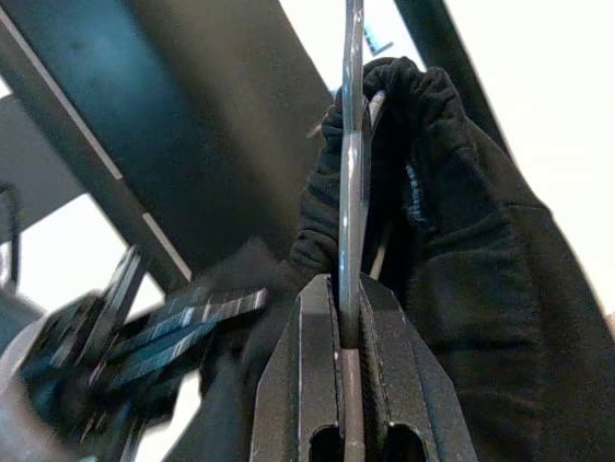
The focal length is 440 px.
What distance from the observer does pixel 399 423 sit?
2.53 inches

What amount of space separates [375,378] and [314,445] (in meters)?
0.014

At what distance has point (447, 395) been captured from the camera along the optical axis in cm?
7.0

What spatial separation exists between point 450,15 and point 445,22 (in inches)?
0.59

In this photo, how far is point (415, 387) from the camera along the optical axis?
2.74 inches

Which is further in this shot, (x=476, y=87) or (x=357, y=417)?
(x=476, y=87)

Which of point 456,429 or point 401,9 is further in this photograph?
point 401,9

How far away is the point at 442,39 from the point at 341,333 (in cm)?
99.4

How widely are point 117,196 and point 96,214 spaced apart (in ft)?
0.186

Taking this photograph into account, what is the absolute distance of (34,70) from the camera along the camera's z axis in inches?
34.00

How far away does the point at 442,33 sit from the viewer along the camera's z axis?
0.933 metres

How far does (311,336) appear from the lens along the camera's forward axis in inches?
3.08

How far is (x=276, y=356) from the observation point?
0.078 meters

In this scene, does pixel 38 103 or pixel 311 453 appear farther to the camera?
pixel 38 103

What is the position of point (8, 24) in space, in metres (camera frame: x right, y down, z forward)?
(-0.599, -0.413, 0.873)

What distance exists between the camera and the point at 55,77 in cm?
95.6

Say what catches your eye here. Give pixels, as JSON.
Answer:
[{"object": "garment", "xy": [447, 245]}]

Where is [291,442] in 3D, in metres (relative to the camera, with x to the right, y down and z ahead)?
(-0.002, 0.030, 0.063)
